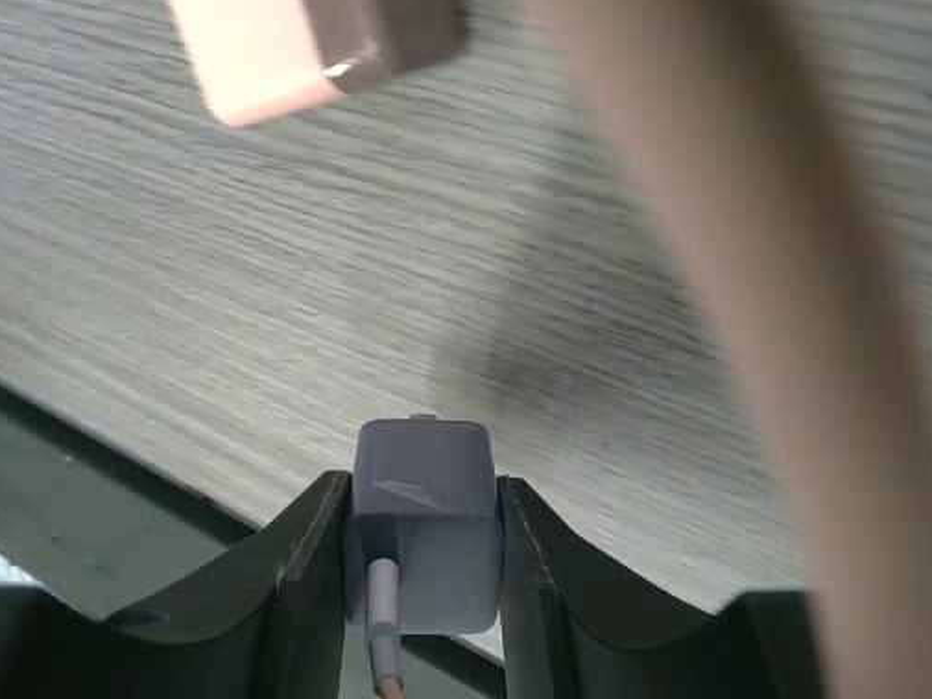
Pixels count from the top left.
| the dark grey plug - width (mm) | 27 |
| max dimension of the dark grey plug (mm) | 41 |
